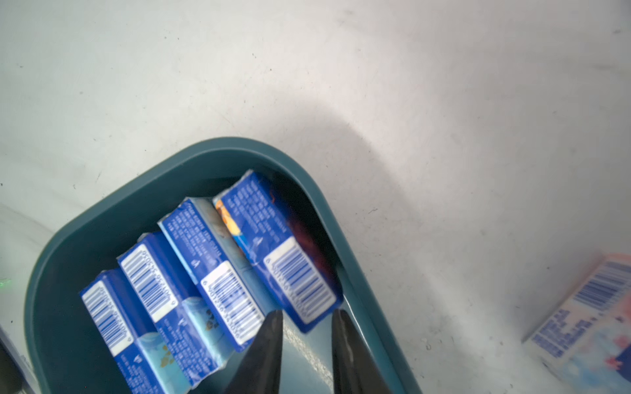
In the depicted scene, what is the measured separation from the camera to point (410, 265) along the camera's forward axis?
14.5 cm

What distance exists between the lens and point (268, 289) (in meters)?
0.110

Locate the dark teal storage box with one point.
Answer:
[238, 143]

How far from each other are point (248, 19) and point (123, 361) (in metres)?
0.211

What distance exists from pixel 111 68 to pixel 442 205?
265 mm

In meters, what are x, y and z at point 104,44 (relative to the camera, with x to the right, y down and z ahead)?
(-0.163, -0.115, 0.177)

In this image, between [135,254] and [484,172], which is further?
[484,172]

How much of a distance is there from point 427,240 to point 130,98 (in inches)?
9.39

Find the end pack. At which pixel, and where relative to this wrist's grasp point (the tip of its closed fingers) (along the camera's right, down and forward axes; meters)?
(290, 259), offset (-0.009, -0.023, 0.010)

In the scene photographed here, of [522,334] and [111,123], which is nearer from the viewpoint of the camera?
[522,334]

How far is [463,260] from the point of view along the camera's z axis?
14.1 cm

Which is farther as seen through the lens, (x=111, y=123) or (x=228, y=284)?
(x=111, y=123)

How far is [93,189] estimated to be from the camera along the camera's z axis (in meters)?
0.175

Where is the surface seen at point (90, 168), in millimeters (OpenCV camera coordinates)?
(-173, -21, 176)

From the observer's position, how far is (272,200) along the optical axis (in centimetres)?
11.0

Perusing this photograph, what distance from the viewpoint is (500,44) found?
140 millimetres

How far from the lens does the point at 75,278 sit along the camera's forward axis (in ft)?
0.391

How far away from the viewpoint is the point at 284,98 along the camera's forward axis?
15.6 cm

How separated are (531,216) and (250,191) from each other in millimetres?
168
